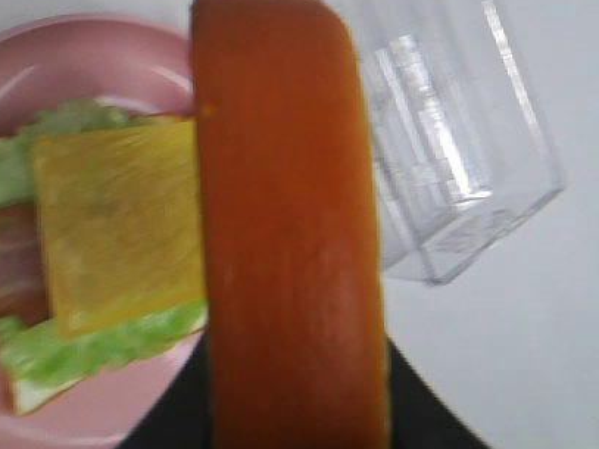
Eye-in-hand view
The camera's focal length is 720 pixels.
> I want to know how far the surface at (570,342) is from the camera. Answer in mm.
541 millimetres
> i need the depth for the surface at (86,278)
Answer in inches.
11.4 inches
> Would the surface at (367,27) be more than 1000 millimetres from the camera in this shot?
no
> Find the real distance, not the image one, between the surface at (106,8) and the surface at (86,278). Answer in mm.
140 millimetres
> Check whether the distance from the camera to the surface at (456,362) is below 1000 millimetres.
yes
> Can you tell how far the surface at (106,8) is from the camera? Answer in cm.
34.9 centimetres
